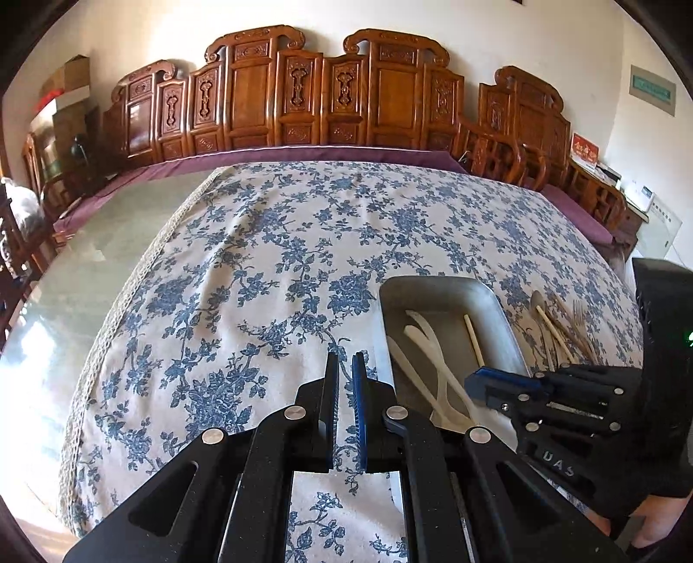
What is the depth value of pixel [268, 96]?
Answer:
97.5 cm or so.
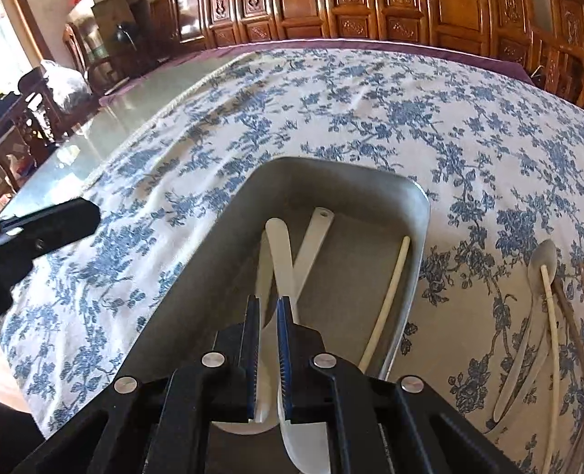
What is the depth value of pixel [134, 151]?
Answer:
37.7 cm or so.
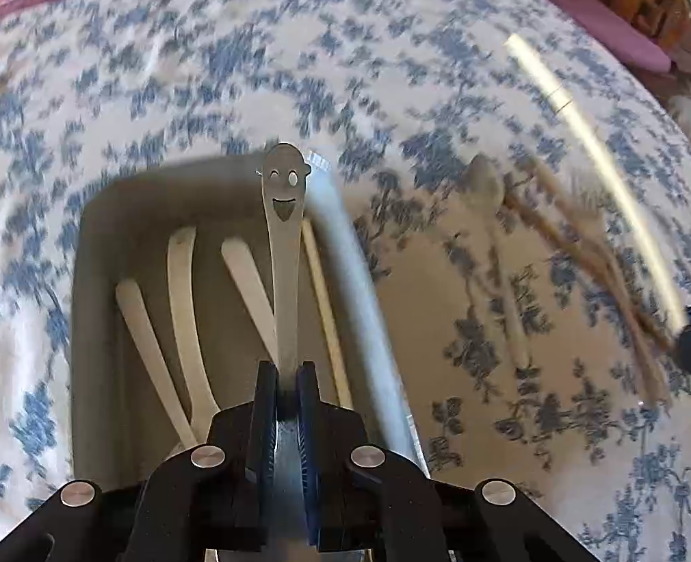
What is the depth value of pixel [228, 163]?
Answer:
19.5 cm or so.
